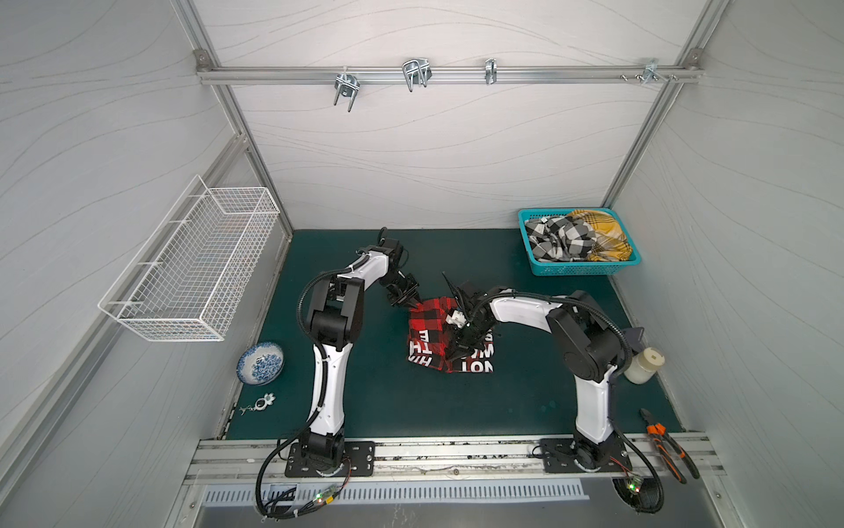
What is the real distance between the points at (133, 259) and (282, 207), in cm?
63.4
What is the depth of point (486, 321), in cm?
74.0
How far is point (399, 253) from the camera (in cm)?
94.6
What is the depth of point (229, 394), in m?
0.900
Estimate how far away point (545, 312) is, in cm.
57.2
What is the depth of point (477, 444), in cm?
78.3
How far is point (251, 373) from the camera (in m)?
0.867
